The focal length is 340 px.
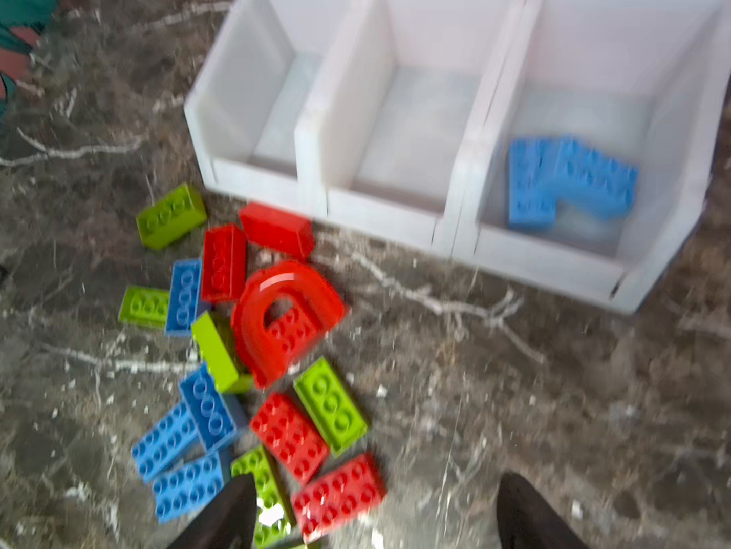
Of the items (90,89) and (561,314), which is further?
(90,89)

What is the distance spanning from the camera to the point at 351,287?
30.3 centimetres

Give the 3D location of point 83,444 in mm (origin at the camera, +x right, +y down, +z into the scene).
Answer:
(-273, 155, 333)

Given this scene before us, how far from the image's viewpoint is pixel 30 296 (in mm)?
406

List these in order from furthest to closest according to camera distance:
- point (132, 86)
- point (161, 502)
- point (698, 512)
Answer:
1. point (132, 86)
2. point (161, 502)
3. point (698, 512)

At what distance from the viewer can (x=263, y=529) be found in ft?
0.850

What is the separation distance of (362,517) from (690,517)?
0.696ft

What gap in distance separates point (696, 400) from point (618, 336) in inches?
2.20

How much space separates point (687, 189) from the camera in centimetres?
18.0

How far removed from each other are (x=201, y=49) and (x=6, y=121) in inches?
12.51

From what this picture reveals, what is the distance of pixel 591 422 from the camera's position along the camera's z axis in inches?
8.92

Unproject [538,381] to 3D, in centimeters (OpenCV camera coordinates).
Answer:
(12.6, 7.3, 24.2)

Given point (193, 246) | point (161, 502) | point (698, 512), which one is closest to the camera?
point (698, 512)

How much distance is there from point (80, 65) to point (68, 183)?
0.172 m

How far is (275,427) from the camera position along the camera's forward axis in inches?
10.64

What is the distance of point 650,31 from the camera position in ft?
0.760

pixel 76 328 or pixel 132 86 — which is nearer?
pixel 76 328

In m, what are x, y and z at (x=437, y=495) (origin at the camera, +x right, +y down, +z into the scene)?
(0.052, 0.150, 0.240)

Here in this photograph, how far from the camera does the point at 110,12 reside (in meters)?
0.509

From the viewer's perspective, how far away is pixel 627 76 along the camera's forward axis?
263 millimetres

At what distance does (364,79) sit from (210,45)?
0.257m

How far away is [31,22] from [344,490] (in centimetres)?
79.0

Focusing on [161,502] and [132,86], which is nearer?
[161,502]
